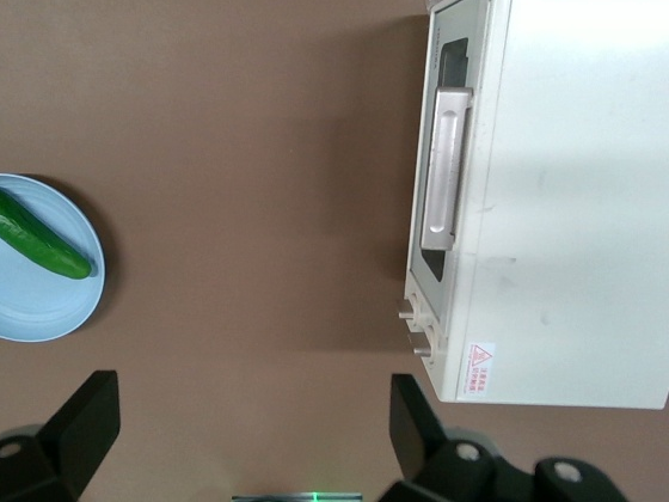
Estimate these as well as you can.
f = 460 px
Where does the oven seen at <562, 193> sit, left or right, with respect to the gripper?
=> right
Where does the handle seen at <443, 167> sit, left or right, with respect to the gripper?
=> right
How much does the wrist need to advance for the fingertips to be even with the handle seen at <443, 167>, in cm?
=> 22.5 cm
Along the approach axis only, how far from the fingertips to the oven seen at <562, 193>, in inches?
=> 8.3 in
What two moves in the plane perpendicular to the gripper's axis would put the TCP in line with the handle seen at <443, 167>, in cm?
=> right 13.0 cm, then up 6.4 cm
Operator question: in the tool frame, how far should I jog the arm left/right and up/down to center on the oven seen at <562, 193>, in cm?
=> right 21.9 cm, then up 4.5 cm
